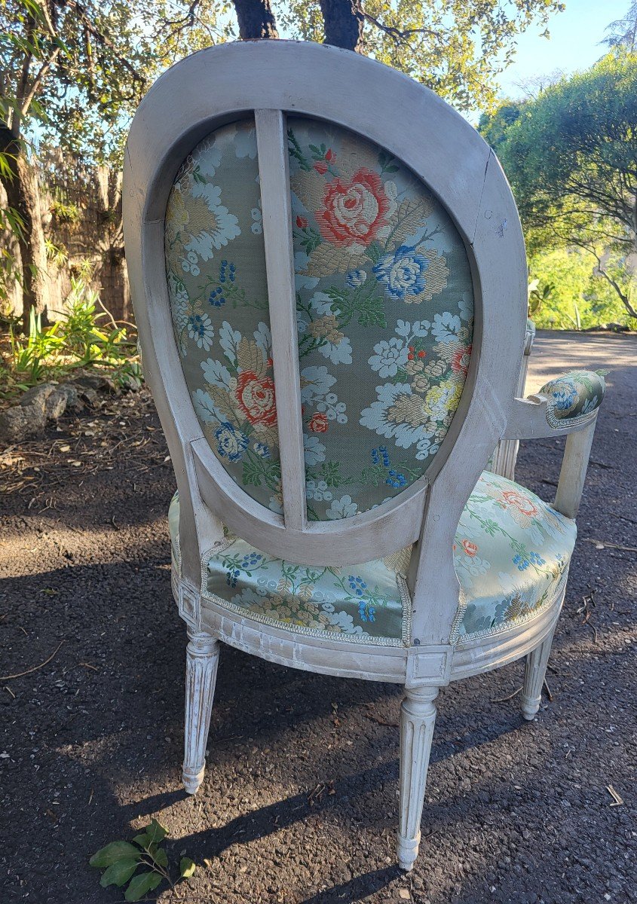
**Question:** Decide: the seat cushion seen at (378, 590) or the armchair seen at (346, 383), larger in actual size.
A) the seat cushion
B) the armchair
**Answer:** B)

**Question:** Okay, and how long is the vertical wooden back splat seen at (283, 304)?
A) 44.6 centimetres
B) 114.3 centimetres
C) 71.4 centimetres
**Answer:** A)

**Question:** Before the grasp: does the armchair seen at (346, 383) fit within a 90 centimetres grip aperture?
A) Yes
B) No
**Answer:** A)

